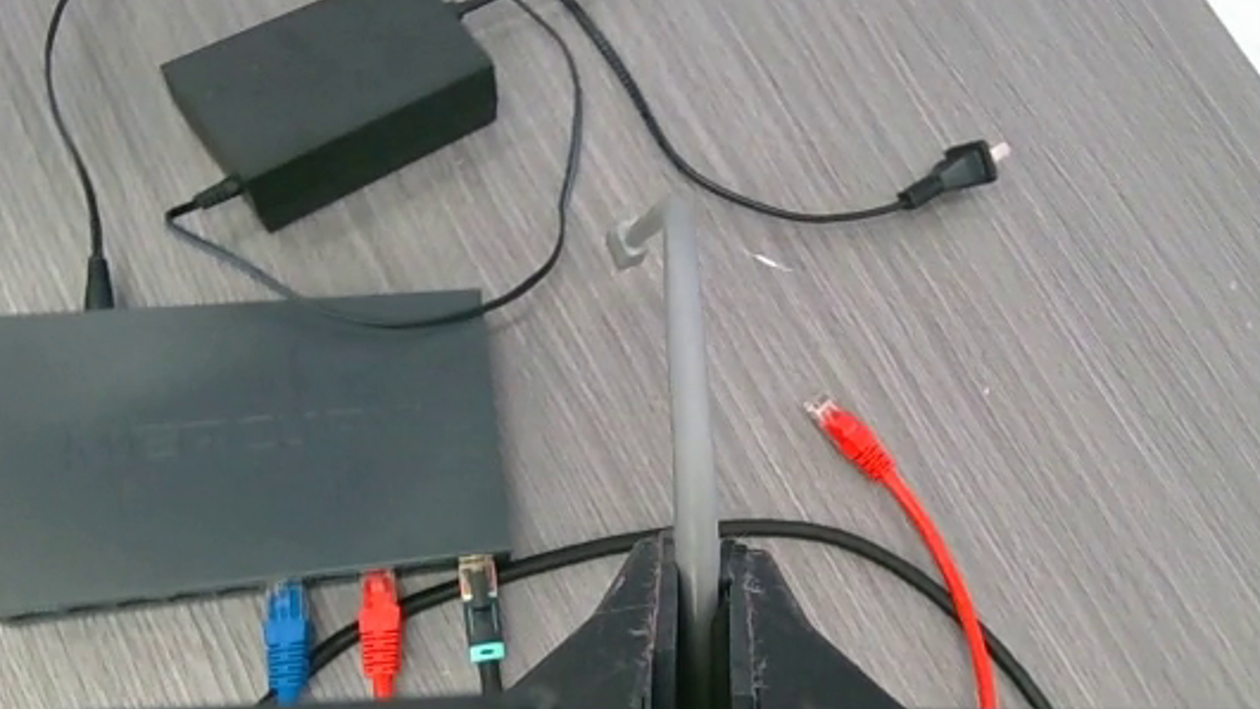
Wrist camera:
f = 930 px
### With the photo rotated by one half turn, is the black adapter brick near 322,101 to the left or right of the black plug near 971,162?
Right.

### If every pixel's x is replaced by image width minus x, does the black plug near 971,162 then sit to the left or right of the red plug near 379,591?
Left.

